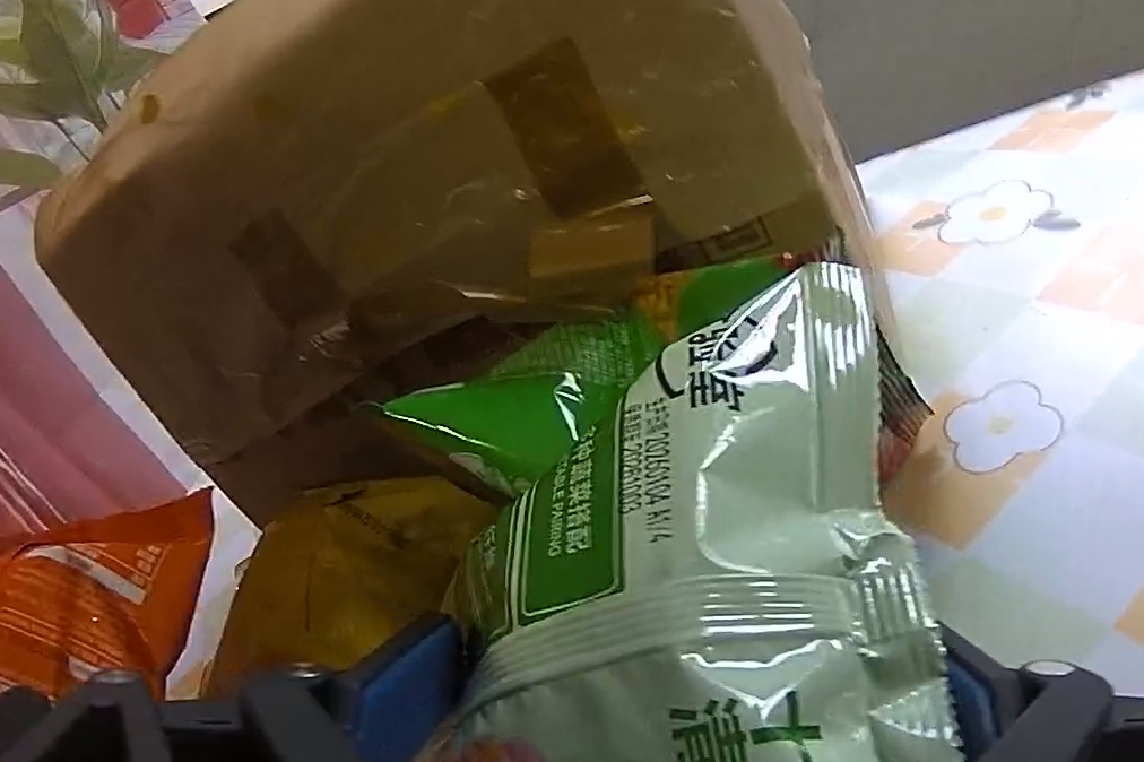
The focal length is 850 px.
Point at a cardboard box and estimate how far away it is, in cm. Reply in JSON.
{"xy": [537, 88], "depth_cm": 21.6}
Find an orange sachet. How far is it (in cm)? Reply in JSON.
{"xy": [66, 604], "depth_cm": 18.1}
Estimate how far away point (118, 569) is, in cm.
19.2
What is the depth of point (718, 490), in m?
0.117
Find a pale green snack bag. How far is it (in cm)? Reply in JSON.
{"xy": [700, 614], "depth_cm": 10.5}
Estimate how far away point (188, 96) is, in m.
0.218
